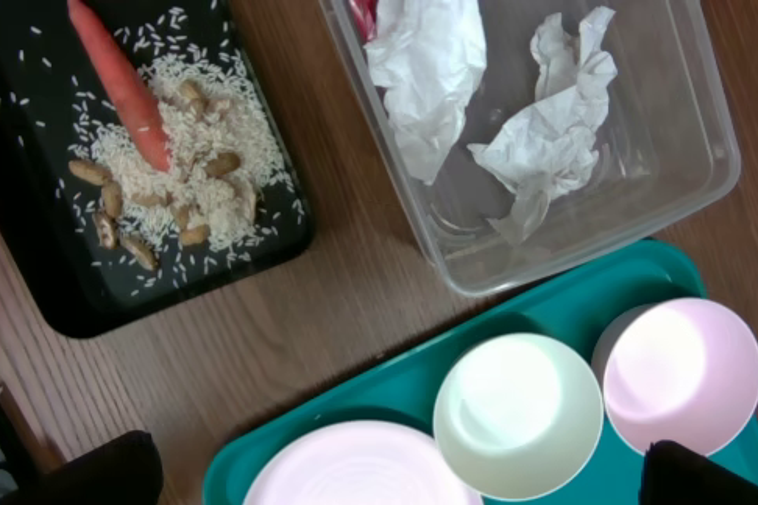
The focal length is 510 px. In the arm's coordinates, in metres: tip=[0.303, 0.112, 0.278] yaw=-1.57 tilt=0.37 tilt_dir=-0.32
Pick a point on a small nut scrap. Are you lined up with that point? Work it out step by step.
Small nut scrap: pixel (91, 172)
Spot straight below the gripper: (356, 286)
Offset right in the image ~ -0.180 m
Offset up in the image ~ 0.080 m
Image right, in the arm's axes = (cos(yaw), sin(yaw)) = (cos(-1.57), sin(-1.57)) = (0.001, -1.000)
Image up, in the arm's axes = (-sin(yaw), cos(yaw)) = (1.000, 0.001)
Move = offset right * image right + offset up * image up = -0.180 * (0.001, -1.000) + 0.080 * (1.000, 0.001) = (0.080, 0.180) m
New position = tip + move = (0.303, 0.112) + (0.080, 0.180) = (0.383, 0.292) m
Length of the move = sqrt(0.080**2 + 0.180**2) = 0.197 m
Lined up (within 0.02 m)? 0.197 >= 0.02, so no
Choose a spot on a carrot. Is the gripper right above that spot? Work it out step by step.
Carrot: pixel (136, 103)
Spot straight below the gripper: (356, 286)
Offset right in the image ~ -0.141 m
Offset up in the image ~ 0.122 m
Image right, in the arm's axes = (cos(yaw), sin(yaw)) = (cos(-1.57), sin(-1.57)) = (0.001, -1.000)
Image up, in the arm's axes = (-sin(yaw), cos(yaw)) = (1.000, 0.001)
Move = offset right * image right + offset up * image up = -0.141 * (0.001, -1.000) + 0.122 * (1.000, 0.001) = (0.122, 0.141) m
New position = tip + move = (0.303, 0.112) + (0.122, 0.141) = (0.425, 0.253) m
Length of the move = sqrt(0.122**2 + 0.141**2) = 0.186 m
Lined up (within 0.02 m)? 0.186 >= 0.02, so no
